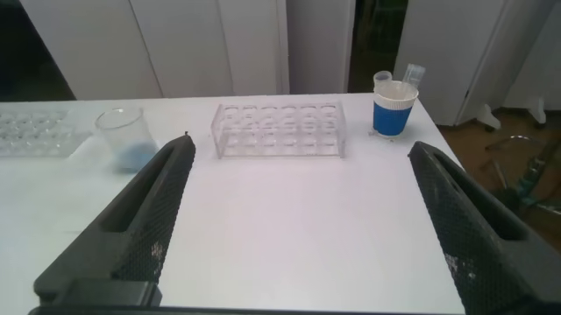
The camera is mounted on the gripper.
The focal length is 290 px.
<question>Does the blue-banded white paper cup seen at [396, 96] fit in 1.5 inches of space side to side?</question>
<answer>No</answer>
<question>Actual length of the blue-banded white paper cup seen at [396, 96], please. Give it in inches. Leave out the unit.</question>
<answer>4.0</answer>
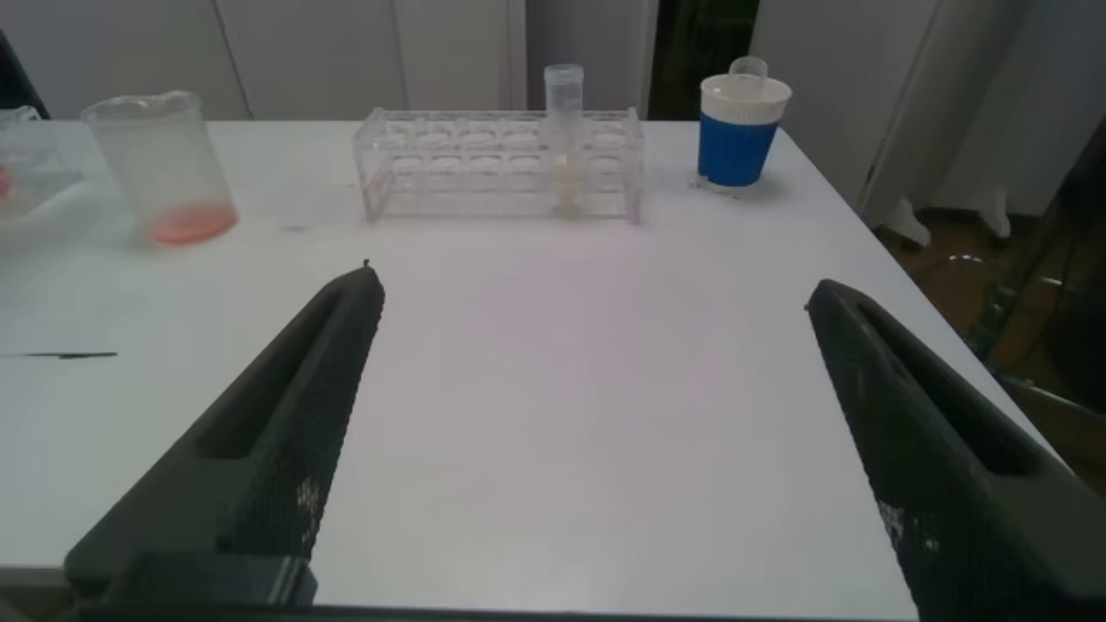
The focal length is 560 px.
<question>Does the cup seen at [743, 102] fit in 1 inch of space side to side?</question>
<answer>No</answer>
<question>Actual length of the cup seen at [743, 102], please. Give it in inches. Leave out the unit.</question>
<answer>4.6</answer>
